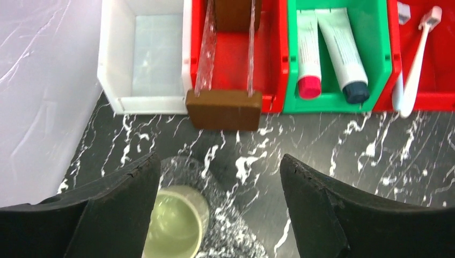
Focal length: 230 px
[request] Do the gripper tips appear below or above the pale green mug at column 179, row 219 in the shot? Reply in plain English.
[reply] The gripper tips appear above the pale green mug at column 179, row 219 in the shot.
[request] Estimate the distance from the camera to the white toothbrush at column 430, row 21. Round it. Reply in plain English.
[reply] About 13 inches from the camera.
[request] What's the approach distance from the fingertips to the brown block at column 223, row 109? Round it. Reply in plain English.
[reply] 3 inches from the fingertips.
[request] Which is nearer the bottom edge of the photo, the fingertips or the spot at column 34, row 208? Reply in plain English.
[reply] The spot at column 34, row 208 is nearer the bottom of the photo than the fingertips.
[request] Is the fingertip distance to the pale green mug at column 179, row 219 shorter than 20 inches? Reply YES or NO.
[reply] YES
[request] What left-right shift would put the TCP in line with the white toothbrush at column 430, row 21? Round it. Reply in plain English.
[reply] It's 12 inches to the right.
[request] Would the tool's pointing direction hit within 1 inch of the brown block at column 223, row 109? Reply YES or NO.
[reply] NO
